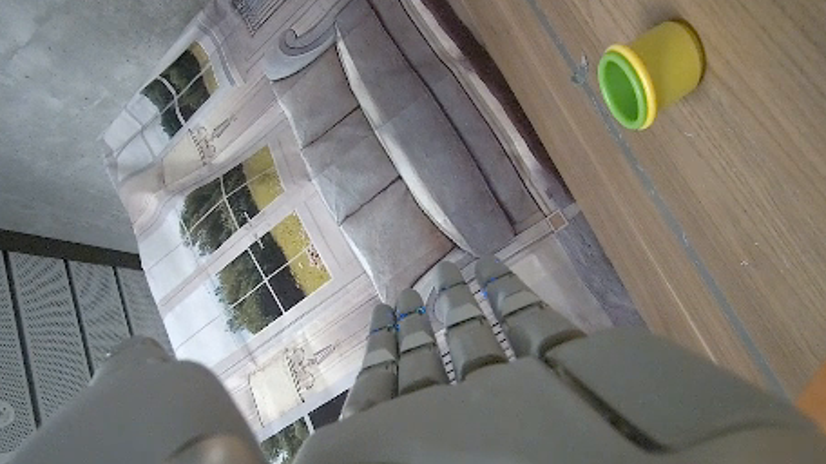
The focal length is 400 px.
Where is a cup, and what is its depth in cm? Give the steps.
Location: (647, 80)
Opposite edges: (637, 39), (670, 105)
Size in the image = sqrt((670 - 637)^2 + (105 - 39)^2) = 74 px
Physical size ≈ 4.4 cm
Depth = focal length * physical size / size in the image = 400 * 4.4 / 74 = 23.8 cm
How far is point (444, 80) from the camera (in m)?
0.741
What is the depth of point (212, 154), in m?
0.946
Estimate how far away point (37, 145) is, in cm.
117.3
